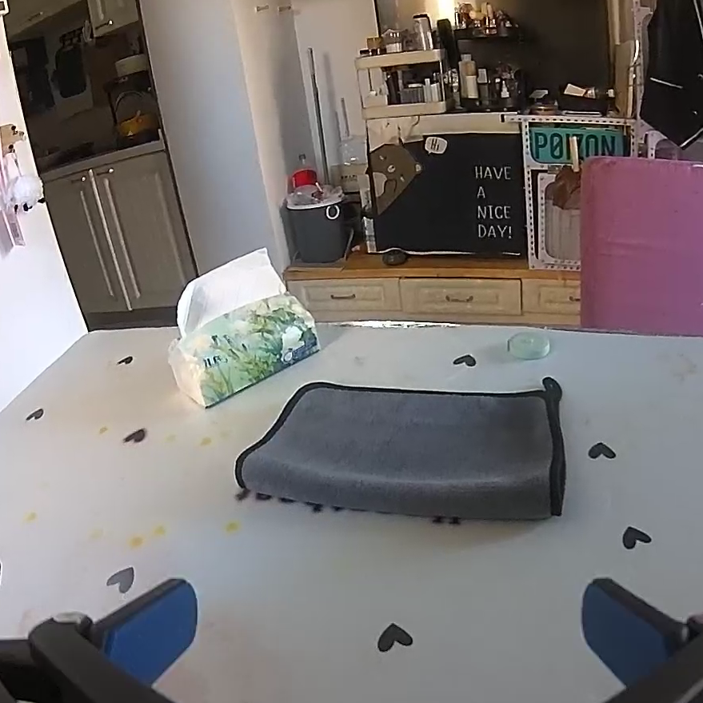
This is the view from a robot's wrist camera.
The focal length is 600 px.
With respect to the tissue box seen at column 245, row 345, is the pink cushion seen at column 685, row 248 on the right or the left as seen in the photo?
Right
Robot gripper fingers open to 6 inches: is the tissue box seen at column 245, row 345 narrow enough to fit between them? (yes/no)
Yes
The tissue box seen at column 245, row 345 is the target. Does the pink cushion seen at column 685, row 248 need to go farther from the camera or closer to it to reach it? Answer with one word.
Closer
